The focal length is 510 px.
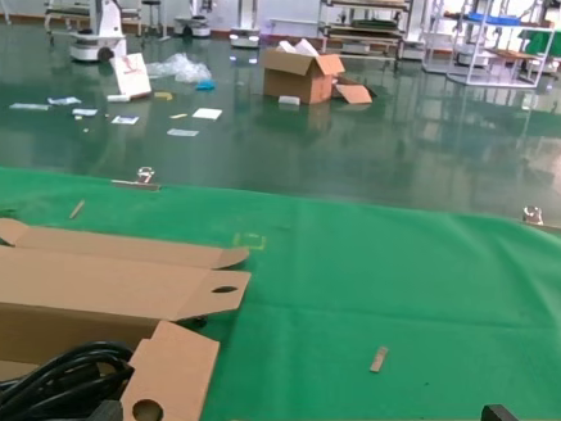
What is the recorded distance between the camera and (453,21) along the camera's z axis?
537.4 centimetres

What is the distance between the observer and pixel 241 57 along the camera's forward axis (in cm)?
530.1

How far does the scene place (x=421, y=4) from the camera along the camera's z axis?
529.5 centimetres

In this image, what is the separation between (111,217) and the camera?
0.66m

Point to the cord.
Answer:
(1, 397)

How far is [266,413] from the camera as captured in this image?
1.265 ft

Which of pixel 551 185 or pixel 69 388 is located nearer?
pixel 69 388

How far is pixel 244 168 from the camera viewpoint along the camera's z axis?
287.4 centimetres

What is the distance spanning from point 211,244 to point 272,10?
18.158 ft

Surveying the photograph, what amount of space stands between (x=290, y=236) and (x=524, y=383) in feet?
1.02

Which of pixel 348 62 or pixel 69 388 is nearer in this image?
pixel 69 388

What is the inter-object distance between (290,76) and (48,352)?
384.6 cm

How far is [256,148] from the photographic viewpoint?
3169 mm

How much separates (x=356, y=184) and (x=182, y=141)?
1135 mm

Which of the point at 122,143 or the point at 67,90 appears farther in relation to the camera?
the point at 67,90

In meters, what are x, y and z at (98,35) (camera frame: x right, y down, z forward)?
(-1.672, -1.609, 4.537)

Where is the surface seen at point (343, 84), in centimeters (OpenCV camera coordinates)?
(55.8, -112.6, 446.7)

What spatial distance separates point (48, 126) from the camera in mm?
3202
